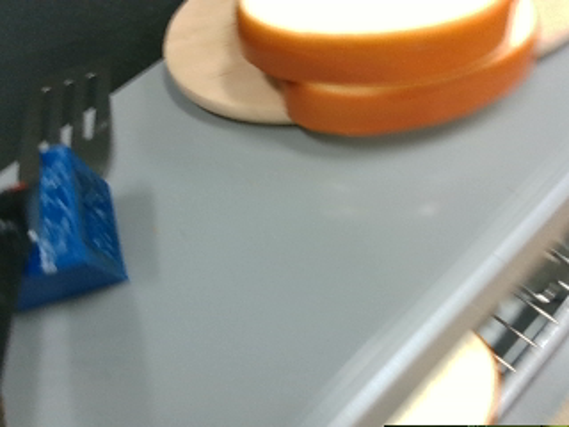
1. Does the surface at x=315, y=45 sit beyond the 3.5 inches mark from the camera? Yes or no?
Yes
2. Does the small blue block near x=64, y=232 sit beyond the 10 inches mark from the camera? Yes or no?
No
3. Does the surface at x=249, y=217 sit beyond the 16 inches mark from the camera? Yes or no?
No
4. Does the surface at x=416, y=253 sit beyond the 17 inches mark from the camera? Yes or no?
No
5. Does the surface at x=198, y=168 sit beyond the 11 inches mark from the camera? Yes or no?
No
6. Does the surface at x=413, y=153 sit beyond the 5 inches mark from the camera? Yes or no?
Yes
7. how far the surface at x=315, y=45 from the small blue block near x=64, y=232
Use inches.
About 3.9 inches apart.
